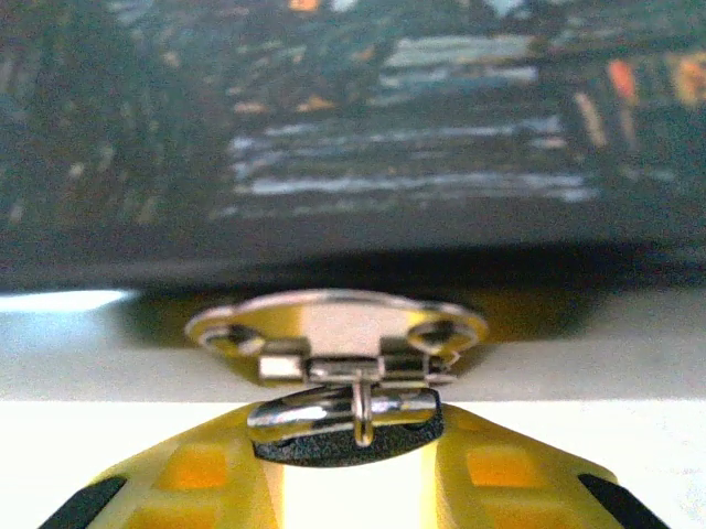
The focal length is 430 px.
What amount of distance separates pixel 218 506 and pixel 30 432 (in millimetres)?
188

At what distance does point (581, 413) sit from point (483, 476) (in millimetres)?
128

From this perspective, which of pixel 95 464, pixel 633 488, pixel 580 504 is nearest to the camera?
pixel 580 504

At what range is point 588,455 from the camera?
16.6 cm

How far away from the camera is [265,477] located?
0.07 meters

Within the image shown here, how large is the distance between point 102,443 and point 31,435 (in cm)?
3.4

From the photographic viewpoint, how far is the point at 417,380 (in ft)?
0.24

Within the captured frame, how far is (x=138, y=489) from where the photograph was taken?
0.197 feet

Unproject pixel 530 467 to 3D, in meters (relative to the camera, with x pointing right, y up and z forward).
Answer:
(0.027, -0.030, 0.064)

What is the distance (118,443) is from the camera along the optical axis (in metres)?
0.19

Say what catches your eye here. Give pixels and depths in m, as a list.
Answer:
- padlock (344, 410): 0.072 m

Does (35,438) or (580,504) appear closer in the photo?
(580,504)

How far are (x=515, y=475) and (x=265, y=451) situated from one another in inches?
1.54

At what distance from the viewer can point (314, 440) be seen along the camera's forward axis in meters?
0.07

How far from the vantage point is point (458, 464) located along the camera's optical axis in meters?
0.07

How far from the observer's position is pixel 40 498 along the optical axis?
192 millimetres

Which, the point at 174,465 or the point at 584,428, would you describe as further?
the point at 584,428

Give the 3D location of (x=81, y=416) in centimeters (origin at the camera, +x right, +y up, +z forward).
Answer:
(-11.8, -6.7, 19.0)
